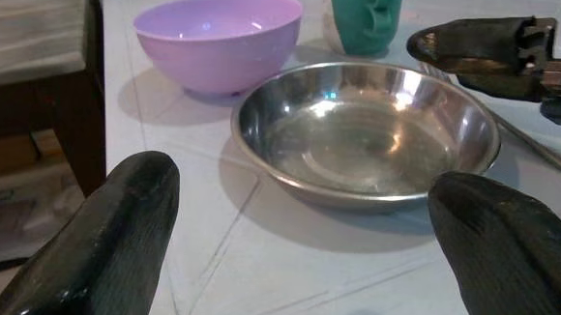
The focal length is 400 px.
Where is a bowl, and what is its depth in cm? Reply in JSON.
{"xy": [355, 136], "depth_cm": 27.4}
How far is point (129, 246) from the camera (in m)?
0.068
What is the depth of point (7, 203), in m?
0.895
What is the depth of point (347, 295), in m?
0.179
